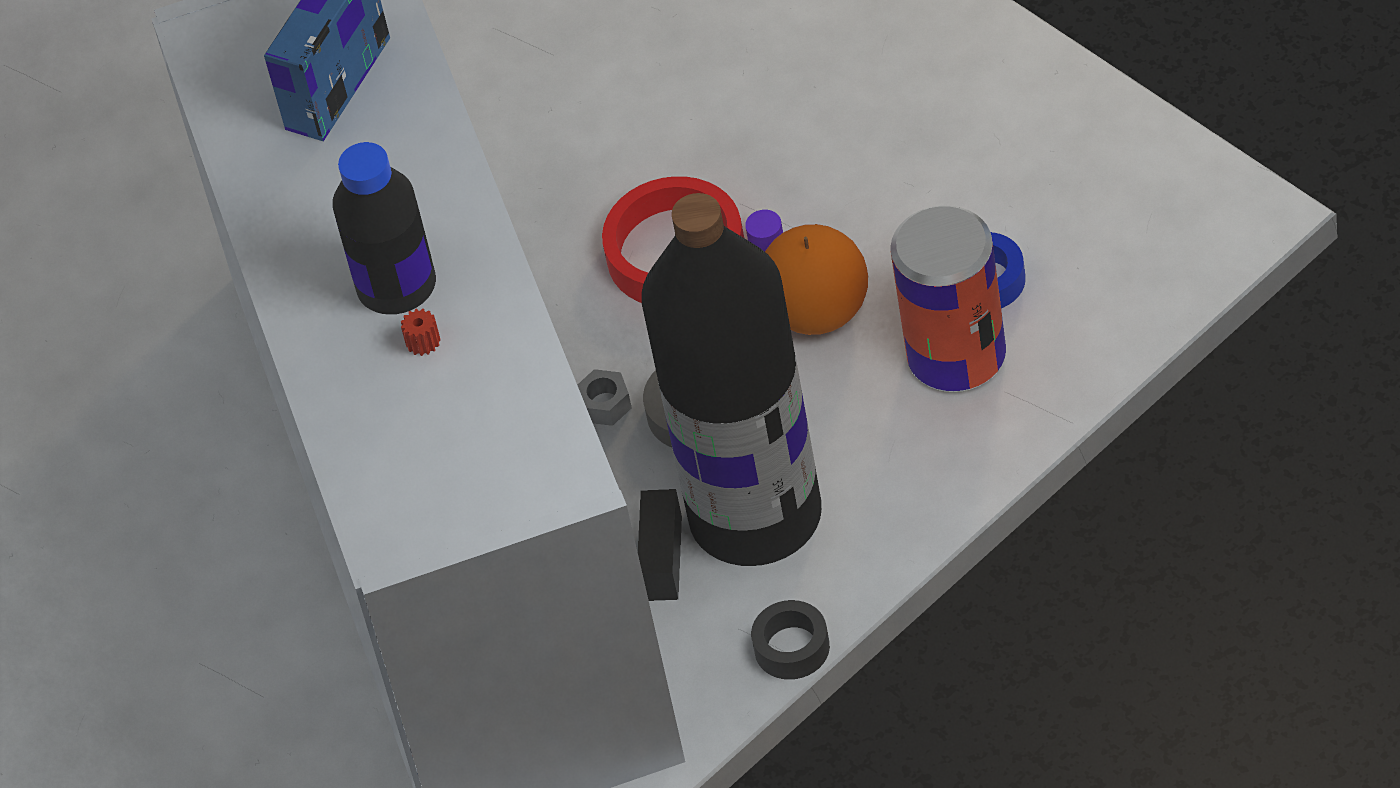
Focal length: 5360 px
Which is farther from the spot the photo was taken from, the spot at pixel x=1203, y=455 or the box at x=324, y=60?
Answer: spot at pixel x=1203, y=455
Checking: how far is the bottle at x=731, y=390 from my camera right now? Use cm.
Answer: 332
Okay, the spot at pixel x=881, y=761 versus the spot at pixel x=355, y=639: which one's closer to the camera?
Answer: spot at pixel x=355, y=639
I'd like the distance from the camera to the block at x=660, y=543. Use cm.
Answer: 345
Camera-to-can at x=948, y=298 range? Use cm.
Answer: 345
